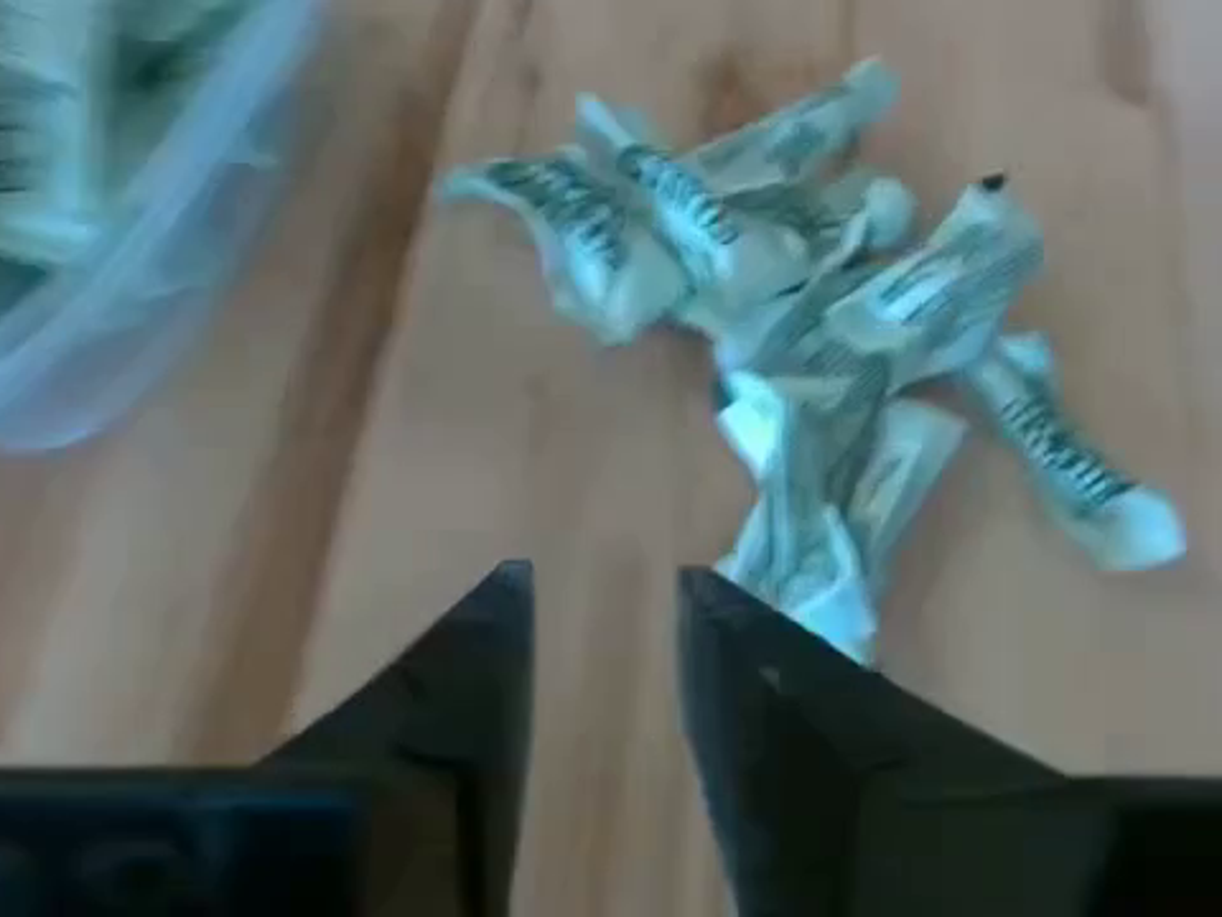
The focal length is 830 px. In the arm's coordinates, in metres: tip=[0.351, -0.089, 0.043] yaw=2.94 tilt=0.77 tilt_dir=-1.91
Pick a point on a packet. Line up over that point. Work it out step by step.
Packet: at (1113, 513)
Going straight down, the gripper lands at: (564, 668)
Error right in the picture ≈ 0.112 m
Error up in the picture ≈ 0.032 m
Picture right, in the arm's axes = (cos(yaw), sin(yaw)) = (cos(2.94), sin(2.94)) = (-0.980, 0.200)
Picture up, in the arm's axes = (-sin(yaw), cos(yaw)) = (-0.200, -0.980)
Move = error right × picture right + error up × picture up = 0.112 × (-0.980, 0.200) + 0.032 × (-0.200, -0.980) = (-0.116, -0.009) m
New position = tip + move = (0.351, -0.089) + (-0.116, -0.009) = (0.235, -0.098) m
Distance to move = √((-0.116)² + (-0.009)²) = 0.116 m
Lined up already (within 0.02 m)? 0.116 ≥ 0.02, so no
